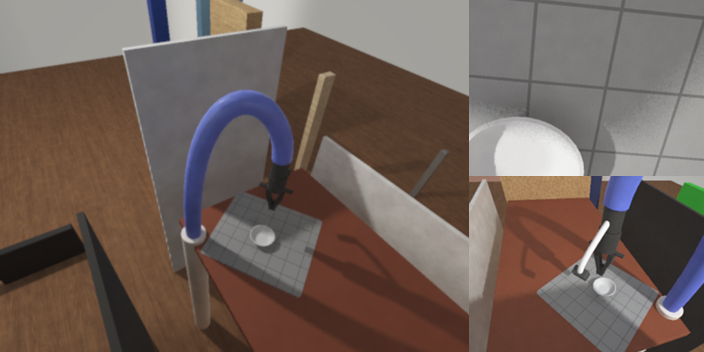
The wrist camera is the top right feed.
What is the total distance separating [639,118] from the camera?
242 millimetres

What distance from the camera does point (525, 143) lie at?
0.236m

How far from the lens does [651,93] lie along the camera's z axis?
9.26 inches

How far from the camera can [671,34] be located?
8.66 inches

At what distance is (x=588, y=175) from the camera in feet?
0.848

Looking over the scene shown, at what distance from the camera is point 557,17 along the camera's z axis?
8.13 inches

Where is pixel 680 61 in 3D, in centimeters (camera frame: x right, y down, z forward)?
(6.2, -1.7, 22.8)

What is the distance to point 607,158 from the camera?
254 mm

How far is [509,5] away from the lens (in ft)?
0.656

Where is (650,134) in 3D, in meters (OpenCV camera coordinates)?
(0.047, 0.035, 0.249)

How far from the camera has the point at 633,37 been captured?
8.56 inches
